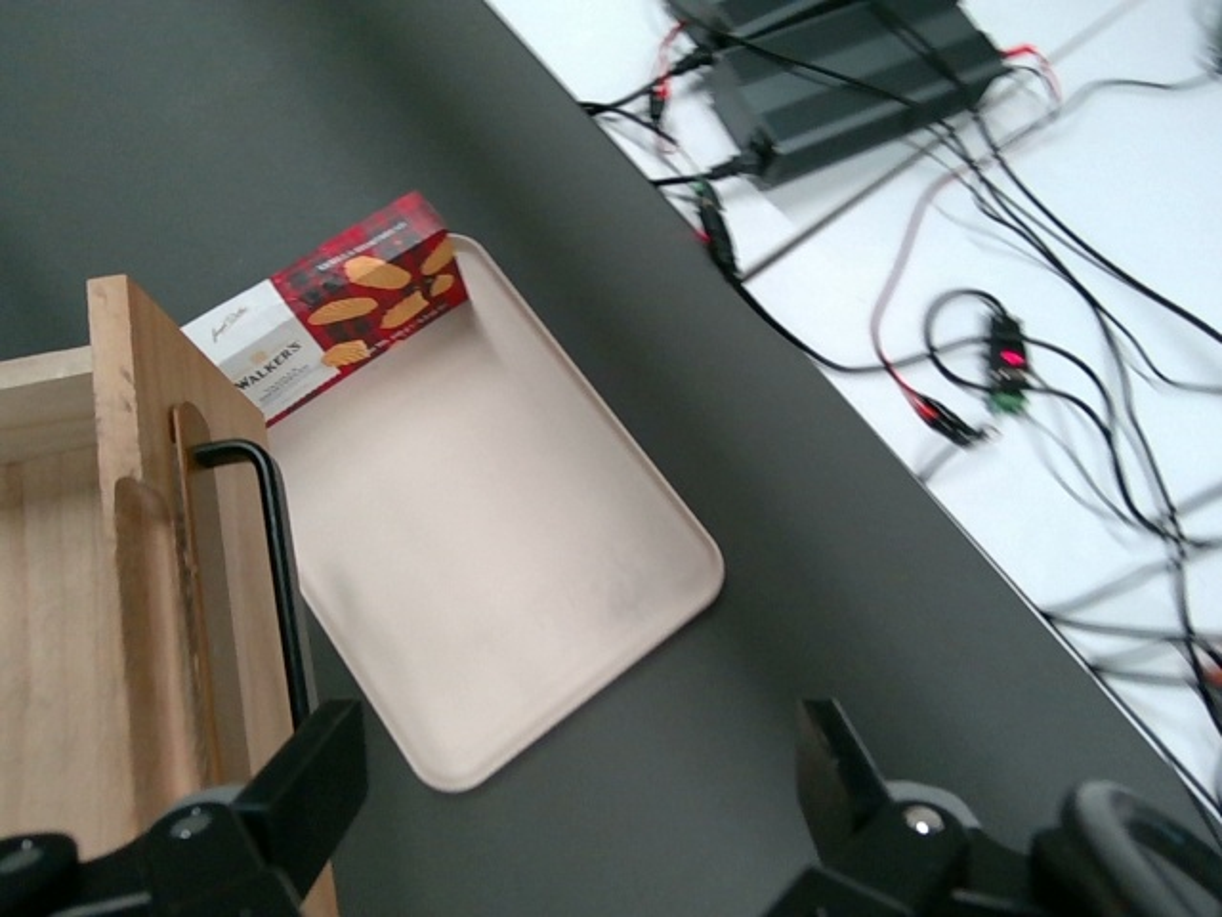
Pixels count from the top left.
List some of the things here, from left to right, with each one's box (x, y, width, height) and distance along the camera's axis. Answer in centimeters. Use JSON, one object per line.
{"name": "wooden drawer", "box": [0, 277, 290, 583], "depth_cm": 22.5}
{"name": "red Walkers cookie box", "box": [183, 193, 285, 231], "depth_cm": 51.5}
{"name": "beige rectangular tray", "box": [271, 237, 453, 554], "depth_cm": 55.9}
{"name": "black power supply", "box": [706, 0, 298, 185], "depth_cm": 64.5}

